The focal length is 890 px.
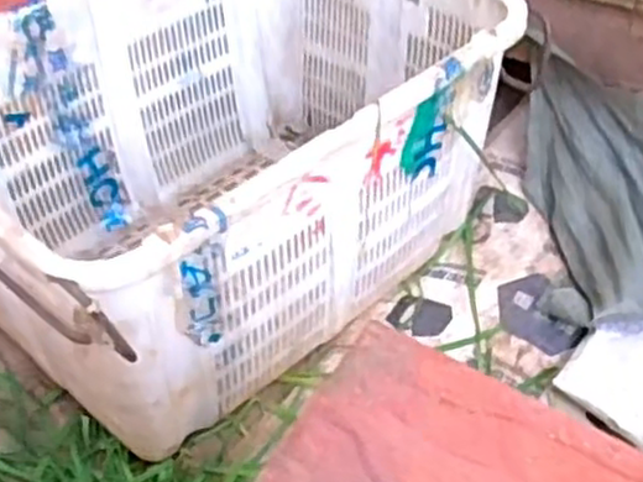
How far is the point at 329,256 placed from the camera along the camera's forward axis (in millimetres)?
1036

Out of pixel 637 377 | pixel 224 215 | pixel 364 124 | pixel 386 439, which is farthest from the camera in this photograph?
pixel 637 377

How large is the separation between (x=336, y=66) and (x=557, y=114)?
1.154 ft

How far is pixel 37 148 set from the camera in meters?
1.21

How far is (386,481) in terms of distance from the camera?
1.952 feet

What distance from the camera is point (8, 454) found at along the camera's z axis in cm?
105.3

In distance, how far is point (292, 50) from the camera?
146.4 centimetres

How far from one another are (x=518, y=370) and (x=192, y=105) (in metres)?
0.64

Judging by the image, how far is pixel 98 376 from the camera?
0.89 meters

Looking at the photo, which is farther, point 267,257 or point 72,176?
point 72,176

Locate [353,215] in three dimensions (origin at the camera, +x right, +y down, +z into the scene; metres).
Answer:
(0.036, -0.028, 1.034)

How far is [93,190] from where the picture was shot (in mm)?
1279

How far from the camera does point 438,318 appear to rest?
117.9 centimetres

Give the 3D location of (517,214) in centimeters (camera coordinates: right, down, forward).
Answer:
(28.7, -3.8, 131.2)

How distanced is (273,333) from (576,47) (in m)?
0.70

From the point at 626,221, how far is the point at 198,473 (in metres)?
0.68

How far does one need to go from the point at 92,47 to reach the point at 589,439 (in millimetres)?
851

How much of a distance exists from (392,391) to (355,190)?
15.32 inches

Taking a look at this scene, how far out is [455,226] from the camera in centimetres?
128.9

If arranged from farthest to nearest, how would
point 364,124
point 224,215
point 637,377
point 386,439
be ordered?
point 637,377 > point 364,124 > point 224,215 > point 386,439

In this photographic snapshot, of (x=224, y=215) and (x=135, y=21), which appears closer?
(x=224, y=215)

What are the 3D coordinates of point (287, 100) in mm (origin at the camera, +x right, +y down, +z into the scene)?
(-57, -233, 1515)

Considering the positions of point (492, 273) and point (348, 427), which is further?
point (492, 273)
